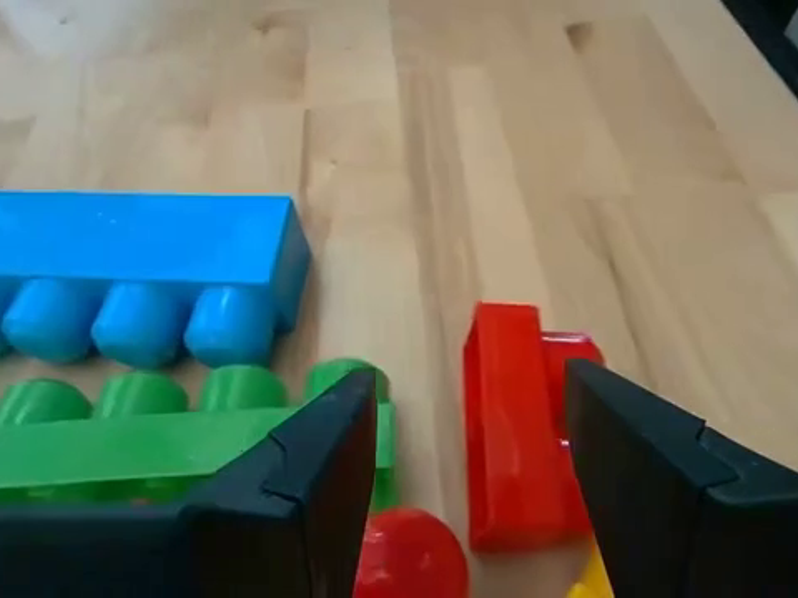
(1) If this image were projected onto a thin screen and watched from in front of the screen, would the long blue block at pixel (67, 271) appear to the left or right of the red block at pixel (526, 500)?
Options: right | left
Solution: left
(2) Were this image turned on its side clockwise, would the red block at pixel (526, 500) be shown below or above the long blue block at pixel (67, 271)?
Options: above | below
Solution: below
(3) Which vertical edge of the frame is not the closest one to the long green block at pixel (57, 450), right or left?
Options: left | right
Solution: right
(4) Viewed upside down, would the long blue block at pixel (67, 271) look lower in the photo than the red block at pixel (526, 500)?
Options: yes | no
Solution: yes
